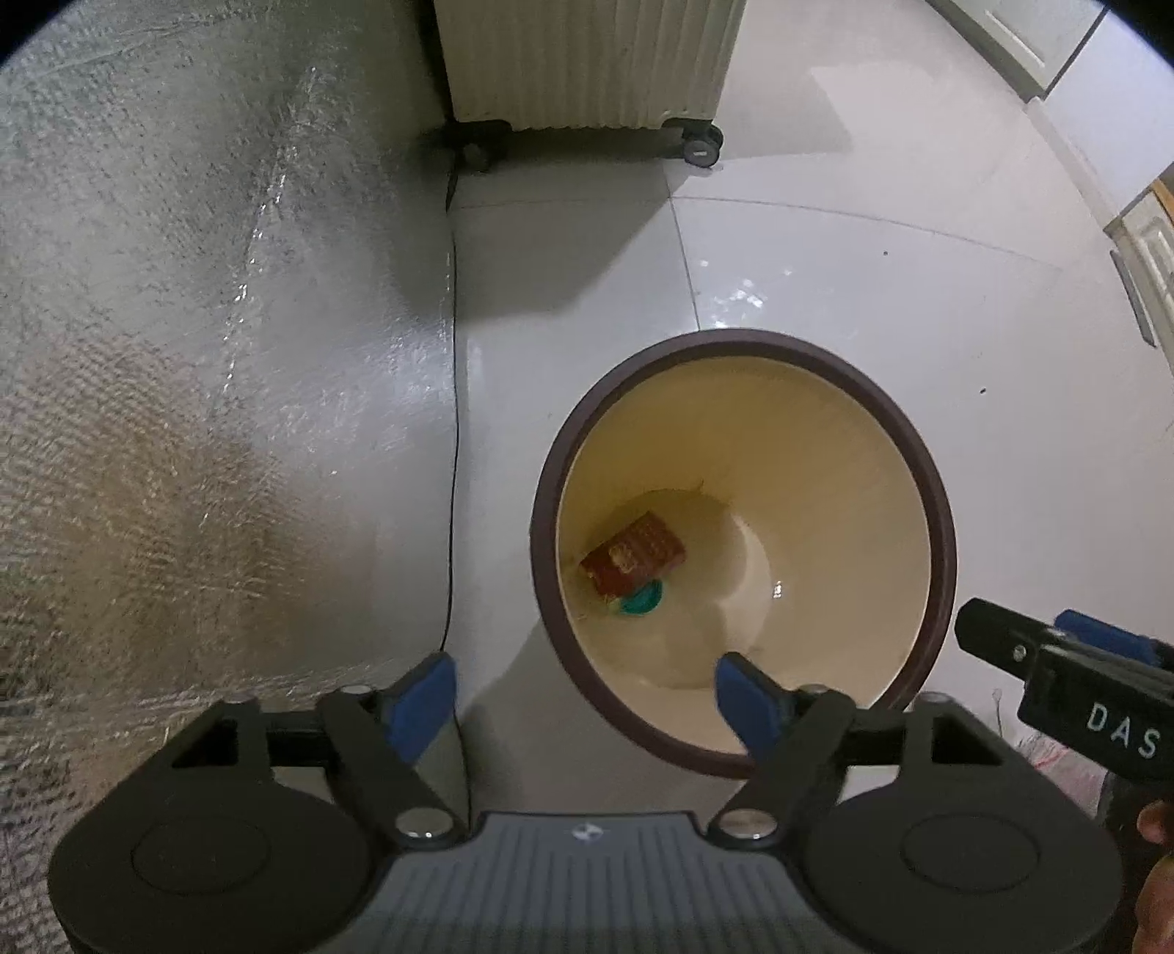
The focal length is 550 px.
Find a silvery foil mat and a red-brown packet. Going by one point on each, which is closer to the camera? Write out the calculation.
Silvery foil mat: at (183, 366), depth ≈ 13.5 cm
Red-brown packet: at (634, 551), depth ≈ 49.6 cm
Compare the depths: 13.5 < 49.6
Answer: silvery foil mat
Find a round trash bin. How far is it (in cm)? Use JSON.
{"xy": [946, 557], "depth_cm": 27.2}
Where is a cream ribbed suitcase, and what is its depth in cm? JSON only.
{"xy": [587, 66], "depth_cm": 46.3}
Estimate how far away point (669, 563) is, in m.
0.50
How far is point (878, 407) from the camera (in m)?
0.29
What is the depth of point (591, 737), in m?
0.50
